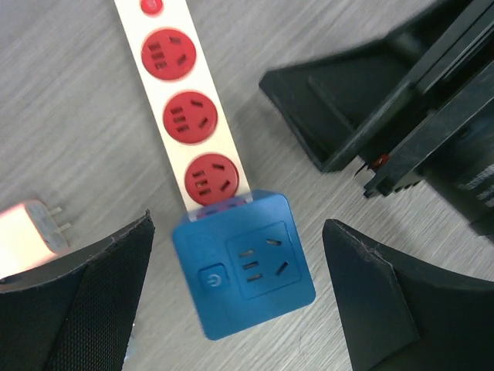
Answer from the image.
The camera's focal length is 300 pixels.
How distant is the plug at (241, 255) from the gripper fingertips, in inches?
about 0.6 inches
